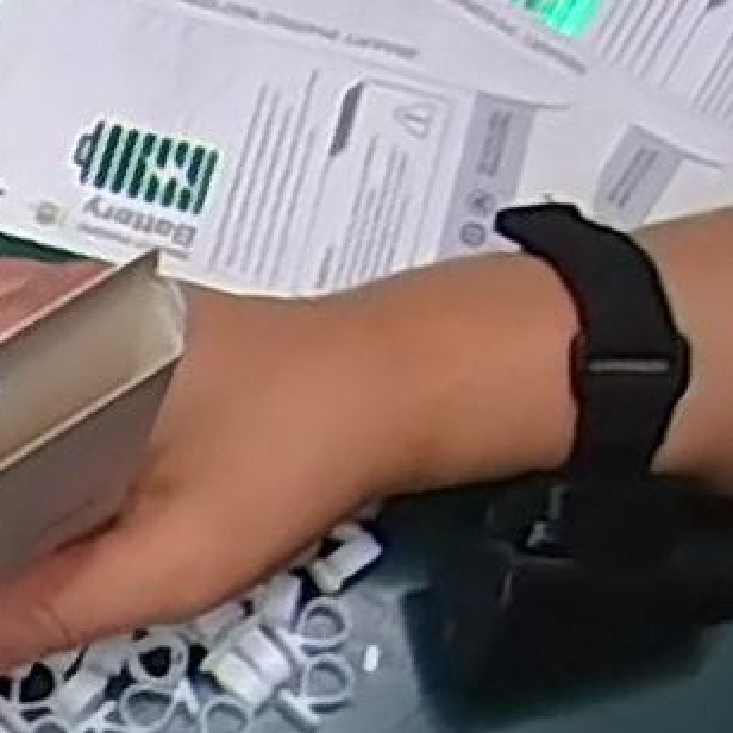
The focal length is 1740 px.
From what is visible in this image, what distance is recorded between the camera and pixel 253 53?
0.48 metres

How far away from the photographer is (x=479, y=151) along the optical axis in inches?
18.80

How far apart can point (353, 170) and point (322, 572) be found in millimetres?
113

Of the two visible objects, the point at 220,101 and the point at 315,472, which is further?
the point at 220,101

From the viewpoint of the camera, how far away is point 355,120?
0.48 m

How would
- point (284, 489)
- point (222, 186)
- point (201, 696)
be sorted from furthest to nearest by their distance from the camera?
point (222, 186) > point (201, 696) > point (284, 489)

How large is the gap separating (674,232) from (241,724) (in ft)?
0.52

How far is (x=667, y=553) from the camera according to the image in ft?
1.38

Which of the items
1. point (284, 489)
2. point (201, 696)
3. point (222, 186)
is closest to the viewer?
point (284, 489)

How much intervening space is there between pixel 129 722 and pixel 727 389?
15.8cm

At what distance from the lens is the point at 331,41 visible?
1.585ft

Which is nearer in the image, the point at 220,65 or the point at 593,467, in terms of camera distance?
the point at 593,467

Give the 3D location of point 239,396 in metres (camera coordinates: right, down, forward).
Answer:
(-0.027, 0.006, 0.372)

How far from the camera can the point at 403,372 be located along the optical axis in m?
0.38

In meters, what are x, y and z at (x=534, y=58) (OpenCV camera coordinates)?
(0.046, -0.085, 0.487)

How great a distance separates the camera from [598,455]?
0.39 meters

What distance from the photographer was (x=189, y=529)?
0.37m

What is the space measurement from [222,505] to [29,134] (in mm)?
143

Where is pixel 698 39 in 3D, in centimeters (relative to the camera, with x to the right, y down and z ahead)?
(9.2, -9.1, 49.6)

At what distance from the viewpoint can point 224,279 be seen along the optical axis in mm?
458

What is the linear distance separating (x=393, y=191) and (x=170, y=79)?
0.07 metres
